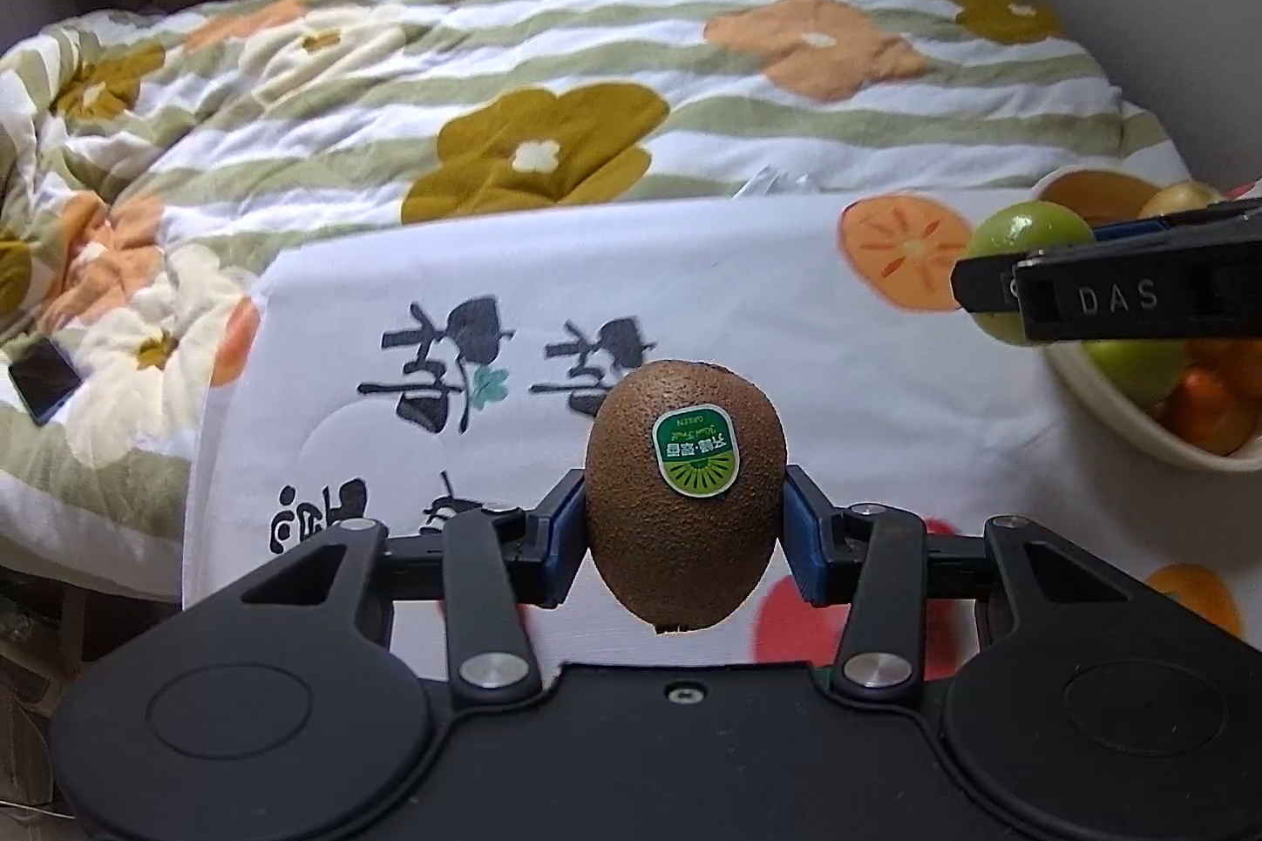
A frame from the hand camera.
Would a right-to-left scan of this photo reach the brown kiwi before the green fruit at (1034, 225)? No
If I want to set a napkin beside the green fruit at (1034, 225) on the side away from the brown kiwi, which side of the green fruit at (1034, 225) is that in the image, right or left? Right
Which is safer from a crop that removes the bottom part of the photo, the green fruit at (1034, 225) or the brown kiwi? The green fruit
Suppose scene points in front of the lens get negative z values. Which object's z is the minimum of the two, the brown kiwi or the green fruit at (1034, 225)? The green fruit
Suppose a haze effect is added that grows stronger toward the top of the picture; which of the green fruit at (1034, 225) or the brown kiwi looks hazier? The green fruit
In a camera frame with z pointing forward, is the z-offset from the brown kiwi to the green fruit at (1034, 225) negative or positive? Positive
